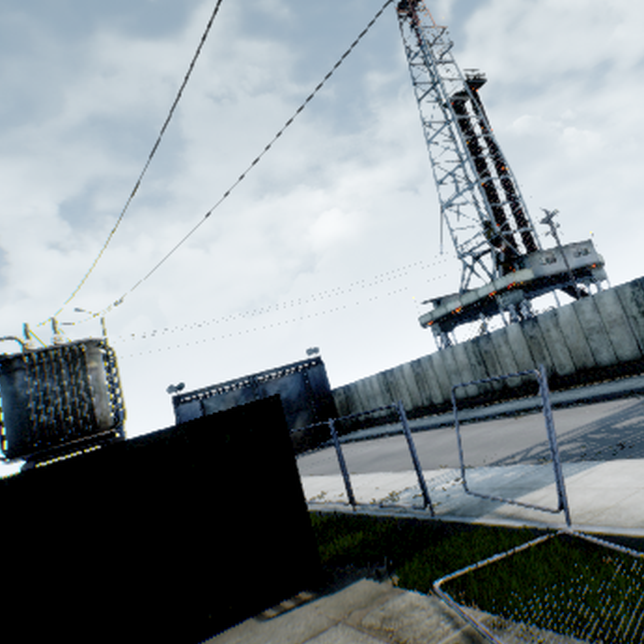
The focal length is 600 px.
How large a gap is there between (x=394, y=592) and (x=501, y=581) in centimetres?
168

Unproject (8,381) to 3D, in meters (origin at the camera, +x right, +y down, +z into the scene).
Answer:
(-8.54, 1.43, 18.57)

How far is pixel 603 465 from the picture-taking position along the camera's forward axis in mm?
11147

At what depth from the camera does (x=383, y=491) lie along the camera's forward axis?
16.8 m

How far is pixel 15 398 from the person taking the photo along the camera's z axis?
1851 cm

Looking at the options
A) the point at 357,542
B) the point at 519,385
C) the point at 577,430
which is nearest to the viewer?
the point at 357,542

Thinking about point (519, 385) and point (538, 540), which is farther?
point (519, 385)

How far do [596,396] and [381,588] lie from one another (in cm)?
1485

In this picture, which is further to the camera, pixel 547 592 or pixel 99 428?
pixel 99 428

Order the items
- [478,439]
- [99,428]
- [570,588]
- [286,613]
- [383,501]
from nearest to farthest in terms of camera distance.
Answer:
[570,588] → [286,613] → [383,501] → [99,428] → [478,439]

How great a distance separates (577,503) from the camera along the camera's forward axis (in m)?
9.54

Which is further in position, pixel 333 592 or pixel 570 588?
pixel 333 592

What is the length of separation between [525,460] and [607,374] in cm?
1085

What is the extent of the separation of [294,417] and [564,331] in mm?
25140

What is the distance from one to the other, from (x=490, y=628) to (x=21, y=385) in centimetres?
1569

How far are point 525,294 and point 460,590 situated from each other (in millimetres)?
35904

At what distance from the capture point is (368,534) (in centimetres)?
1267

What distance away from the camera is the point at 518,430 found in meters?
20.7

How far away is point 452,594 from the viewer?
26.1 ft

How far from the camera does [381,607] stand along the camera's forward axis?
837 centimetres

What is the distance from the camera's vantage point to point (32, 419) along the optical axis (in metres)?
18.0

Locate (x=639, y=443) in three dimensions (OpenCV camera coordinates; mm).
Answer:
(6888, 2577, 12729)

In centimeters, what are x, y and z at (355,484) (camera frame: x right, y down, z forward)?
(122, 488, 1987)
